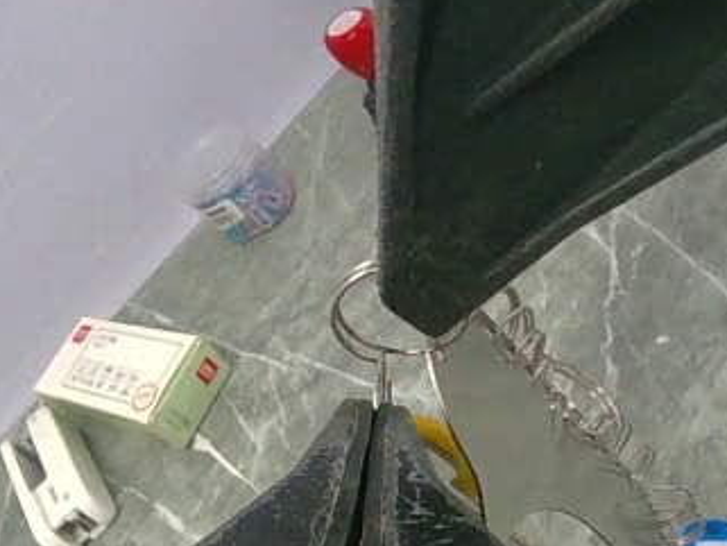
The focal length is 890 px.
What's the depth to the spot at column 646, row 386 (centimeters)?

36.1 centimeters

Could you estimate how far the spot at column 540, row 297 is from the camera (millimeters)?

423 millimeters

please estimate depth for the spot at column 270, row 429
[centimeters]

46.5 centimeters

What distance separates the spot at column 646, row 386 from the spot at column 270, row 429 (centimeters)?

19.9 centimeters

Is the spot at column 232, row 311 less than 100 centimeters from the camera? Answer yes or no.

Yes

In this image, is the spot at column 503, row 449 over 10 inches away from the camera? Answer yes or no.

No

